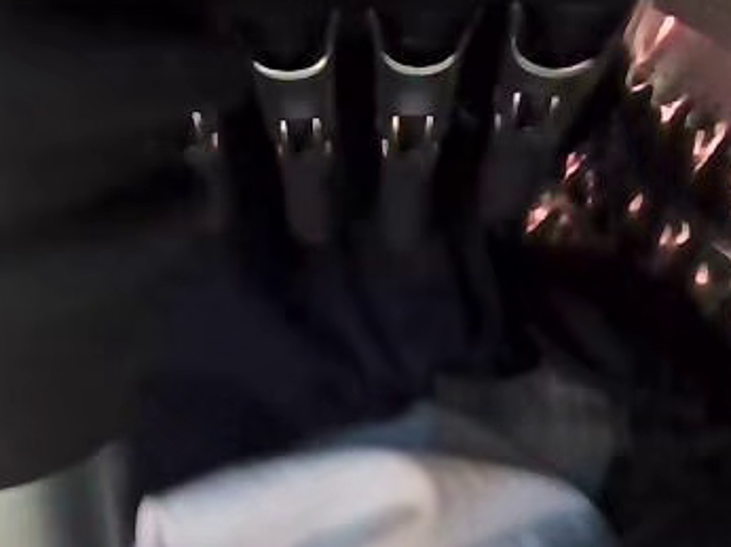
How far is the surface at (15, 389) away from the surface at (119, 55)?
[A] 2.3 in [B] 1.2 in
Answer: B
How do the surface at (613, 32) and the surface at (119, 55) compare, which is closer to the camera?
[A] the surface at (119, 55) [B] the surface at (613, 32)
Answer: A
Guess how far the surface at (106, 212) is from the lens.
[A] 2.3 in [B] 3.8 in
Answer: A
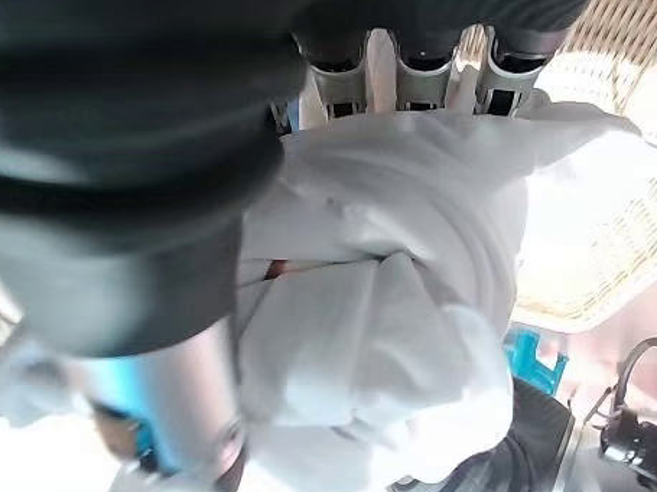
How far is the surface at (394, 28) away from the surface at (416, 114)?
[A] 3.1 in [B] 1.8 in
Answer: B
How do the surface at (228, 341) and the surface at (416, 114) compare, which is closer to the camera?
[A] the surface at (228, 341) [B] the surface at (416, 114)
Answer: A
Guess how far the surface at (110, 276) is from the lens.
[A] 1.6 in [B] 4.5 in [C] 2.7 in [D] 7.6 in
Answer: C
